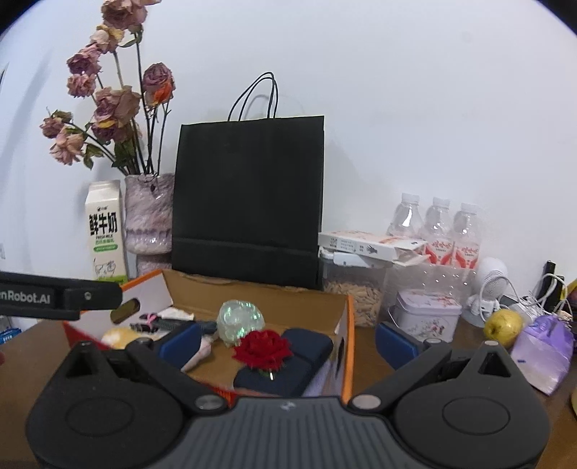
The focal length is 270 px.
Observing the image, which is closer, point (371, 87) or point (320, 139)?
point (320, 139)

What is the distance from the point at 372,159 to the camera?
453 mm

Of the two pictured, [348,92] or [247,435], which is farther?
[348,92]

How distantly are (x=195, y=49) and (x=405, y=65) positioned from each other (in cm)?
45.7

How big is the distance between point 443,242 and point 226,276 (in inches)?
14.88

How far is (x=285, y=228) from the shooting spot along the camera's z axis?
1.286ft

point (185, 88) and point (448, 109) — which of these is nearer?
point (448, 109)

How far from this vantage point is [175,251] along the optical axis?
0.44 metres

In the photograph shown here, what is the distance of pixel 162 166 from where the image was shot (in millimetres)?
526

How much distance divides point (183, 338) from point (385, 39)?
596 mm

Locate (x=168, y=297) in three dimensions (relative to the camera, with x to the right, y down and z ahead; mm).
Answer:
(-216, 66, 440)

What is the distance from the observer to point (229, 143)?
38.5 centimetres

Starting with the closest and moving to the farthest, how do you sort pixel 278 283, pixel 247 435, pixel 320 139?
pixel 247 435 → pixel 320 139 → pixel 278 283

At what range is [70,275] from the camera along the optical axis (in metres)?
0.67

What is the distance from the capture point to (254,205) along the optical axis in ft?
1.30

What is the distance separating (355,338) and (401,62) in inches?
20.43

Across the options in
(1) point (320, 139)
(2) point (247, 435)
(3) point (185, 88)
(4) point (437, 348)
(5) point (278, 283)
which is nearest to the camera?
(2) point (247, 435)

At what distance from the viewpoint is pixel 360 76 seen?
0.41m

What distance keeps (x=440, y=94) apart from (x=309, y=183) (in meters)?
0.34

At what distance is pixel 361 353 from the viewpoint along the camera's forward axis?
1.149 ft

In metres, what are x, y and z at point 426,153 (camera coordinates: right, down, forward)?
(0.257, -0.200, 0.427)

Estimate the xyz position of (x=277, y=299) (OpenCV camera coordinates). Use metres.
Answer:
(-0.019, 0.060, 0.401)

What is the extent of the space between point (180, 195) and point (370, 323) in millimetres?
383
